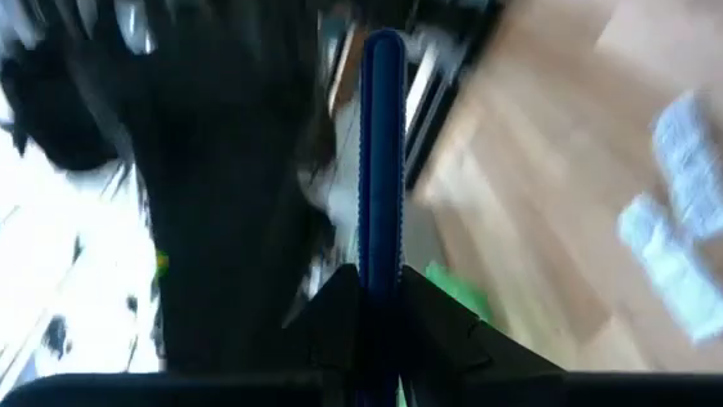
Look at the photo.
how much deeper in the frame is pixel (508,202) than the blue razor at (381,159)
(A) 0.71 m
(B) 2.94 m
(C) 1.45 m
(D) 0.35 m

(D) 0.35 m

I want to know how far pixel (692,58) is from the camera.
(A) 0.15 m
(B) 0.27 m
(C) 0.48 m
(D) 0.08 m

(B) 0.27 m

Compare the depth of pixel (418,0) and pixel (338,326). Which is farther?
(A) pixel (338,326)
(B) pixel (418,0)

(B) pixel (418,0)

Could you estimate how far pixel (372,262) is from the camera?
(A) 0.03 m
(B) 0.08 m
(C) 0.05 m

(B) 0.08 m

how far away is pixel (465,152) from the camera in this shot
(A) 0.55 m
(B) 0.28 m
(C) 1.10 m

(A) 0.55 m

